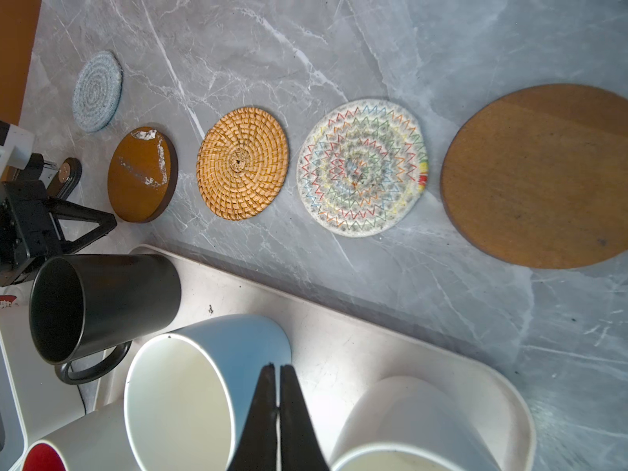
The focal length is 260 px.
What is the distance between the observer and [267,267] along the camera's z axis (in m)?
0.25

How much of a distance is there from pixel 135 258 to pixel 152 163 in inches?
4.23

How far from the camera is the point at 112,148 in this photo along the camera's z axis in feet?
1.07

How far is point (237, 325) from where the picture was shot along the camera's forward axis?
18.4 cm

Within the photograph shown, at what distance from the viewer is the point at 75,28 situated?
369 millimetres

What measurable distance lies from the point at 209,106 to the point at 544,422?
0.36 m

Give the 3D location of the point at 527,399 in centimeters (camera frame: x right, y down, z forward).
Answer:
(13.3, 9.7, 18.8)

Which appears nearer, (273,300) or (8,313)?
(273,300)

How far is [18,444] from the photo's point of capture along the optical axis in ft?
0.86

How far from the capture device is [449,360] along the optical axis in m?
0.20

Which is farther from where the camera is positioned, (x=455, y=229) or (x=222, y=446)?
(x=455, y=229)

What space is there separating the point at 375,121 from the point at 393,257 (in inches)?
4.06

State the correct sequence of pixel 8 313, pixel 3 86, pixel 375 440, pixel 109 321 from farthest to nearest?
pixel 3 86 → pixel 8 313 → pixel 109 321 → pixel 375 440

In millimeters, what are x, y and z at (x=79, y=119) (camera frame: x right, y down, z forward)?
(-343, -159, 342)

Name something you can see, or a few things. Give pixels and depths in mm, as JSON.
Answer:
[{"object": "grey spiral", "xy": [98, 91], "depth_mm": 332}]

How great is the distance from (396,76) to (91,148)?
1.321 feet

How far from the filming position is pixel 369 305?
219 mm

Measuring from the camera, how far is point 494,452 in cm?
18.8
